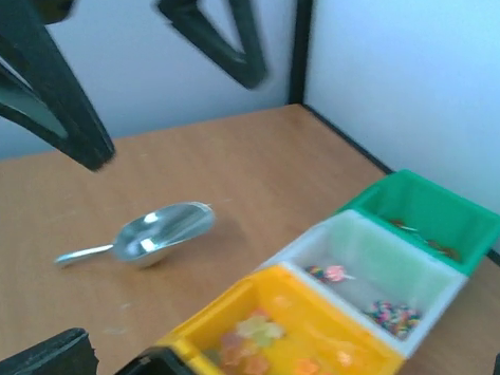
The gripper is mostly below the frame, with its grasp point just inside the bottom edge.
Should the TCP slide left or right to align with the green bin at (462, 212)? right
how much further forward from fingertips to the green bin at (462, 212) 37.7 cm
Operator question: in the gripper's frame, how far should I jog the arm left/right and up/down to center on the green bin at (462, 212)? right: 19.4 cm, then down: 14.1 cm
